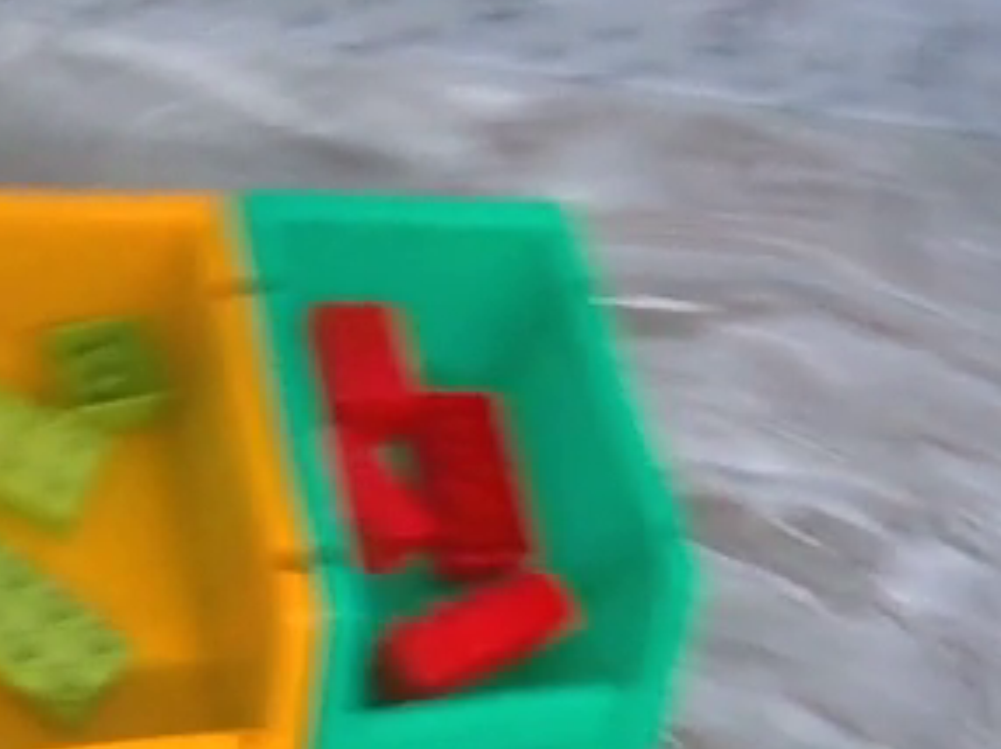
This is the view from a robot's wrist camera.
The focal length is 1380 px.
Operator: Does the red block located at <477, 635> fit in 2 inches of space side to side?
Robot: Yes
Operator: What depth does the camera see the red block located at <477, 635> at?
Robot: About 16.9 inches
